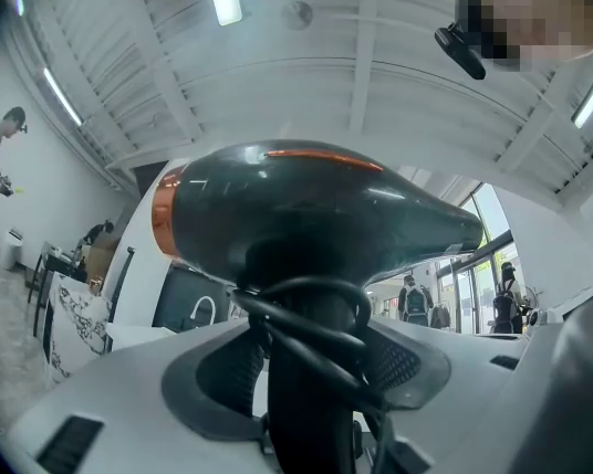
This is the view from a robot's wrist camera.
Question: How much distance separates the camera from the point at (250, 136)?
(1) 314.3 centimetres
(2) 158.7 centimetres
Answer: 2

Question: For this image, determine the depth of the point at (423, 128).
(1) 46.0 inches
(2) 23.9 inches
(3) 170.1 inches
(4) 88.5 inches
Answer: 1

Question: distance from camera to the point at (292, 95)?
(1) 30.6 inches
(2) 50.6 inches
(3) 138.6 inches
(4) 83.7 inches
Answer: 2

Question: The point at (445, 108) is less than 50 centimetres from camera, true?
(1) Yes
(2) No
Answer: 2

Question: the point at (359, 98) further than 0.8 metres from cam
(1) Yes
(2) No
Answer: 1

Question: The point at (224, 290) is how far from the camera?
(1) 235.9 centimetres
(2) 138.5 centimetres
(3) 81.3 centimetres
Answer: 2

